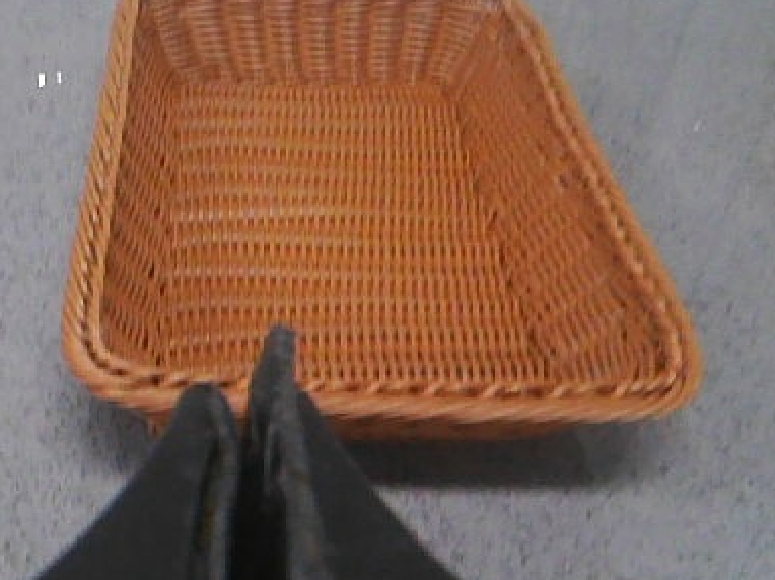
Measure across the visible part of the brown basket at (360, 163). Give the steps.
True span ≈ 24.0 cm
Edges: (84, 195), (633, 220)
Apparent span = √((633 - 84)² + (220 - 195)²) = 550 px
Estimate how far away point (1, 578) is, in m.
0.365
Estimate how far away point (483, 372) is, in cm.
43.2
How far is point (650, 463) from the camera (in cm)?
41.9
